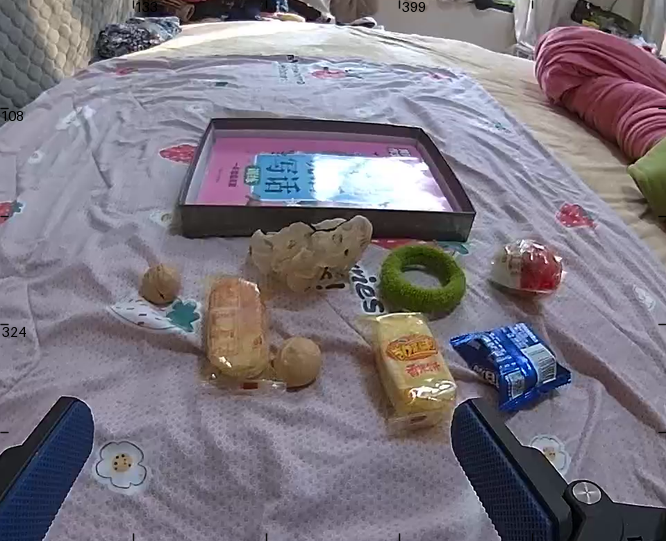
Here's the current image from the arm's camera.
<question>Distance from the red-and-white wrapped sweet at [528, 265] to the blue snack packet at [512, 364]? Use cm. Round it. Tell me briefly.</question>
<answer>10 cm</answer>
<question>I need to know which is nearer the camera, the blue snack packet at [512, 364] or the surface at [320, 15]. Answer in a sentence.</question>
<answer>The nearer one is the blue snack packet at [512, 364].</answer>
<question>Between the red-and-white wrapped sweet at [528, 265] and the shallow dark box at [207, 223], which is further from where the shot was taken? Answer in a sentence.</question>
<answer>It's the shallow dark box.</answer>
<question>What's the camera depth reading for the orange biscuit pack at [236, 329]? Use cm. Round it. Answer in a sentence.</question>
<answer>The camera is 28 cm from the orange biscuit pack at [236, 329].</answer>
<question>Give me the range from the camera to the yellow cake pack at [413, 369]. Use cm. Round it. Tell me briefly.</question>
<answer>Roughly 26 cm from the viewpoint.</answer>
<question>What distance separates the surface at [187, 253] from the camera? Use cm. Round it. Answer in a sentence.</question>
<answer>Its depth is about 38 cm.</answer>
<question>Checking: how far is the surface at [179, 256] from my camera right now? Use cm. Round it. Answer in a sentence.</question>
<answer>That's 37 cm.</answer>
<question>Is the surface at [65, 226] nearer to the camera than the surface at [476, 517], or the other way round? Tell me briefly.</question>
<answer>The surface at [476, 517].</answer>
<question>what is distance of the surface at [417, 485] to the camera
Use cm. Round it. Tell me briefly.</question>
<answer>Looks like 22 cm.</answer>
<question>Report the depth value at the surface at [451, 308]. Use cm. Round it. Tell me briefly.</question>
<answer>35 cm from the camera.</answer>
